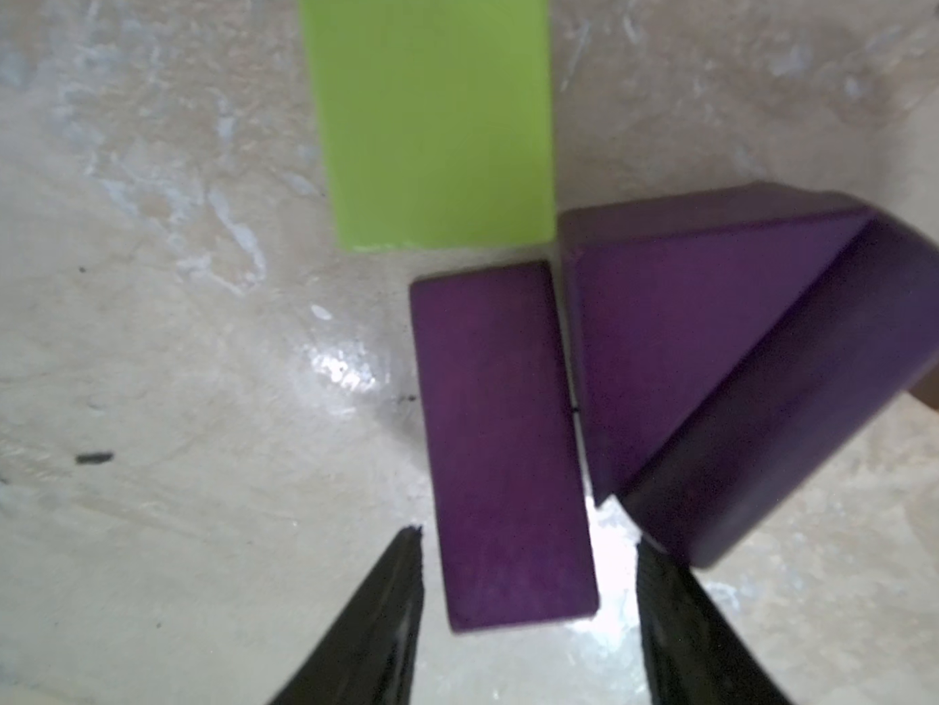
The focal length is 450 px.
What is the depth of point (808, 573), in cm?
11.6
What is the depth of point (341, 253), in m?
0.092
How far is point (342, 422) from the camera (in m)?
0.103
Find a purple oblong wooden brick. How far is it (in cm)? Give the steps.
Position in the image: (488, 342)
Opposite edges: (478, 270), (525, 622)
Size in pixels = sqrt((525 - 478)^2 + (622 - 270)^2) = 355 px
True size ≈ 6.5 cm
Distance = focal length * true size / size in pixels = 450 * 6.5 / 355 = 8.2 cm
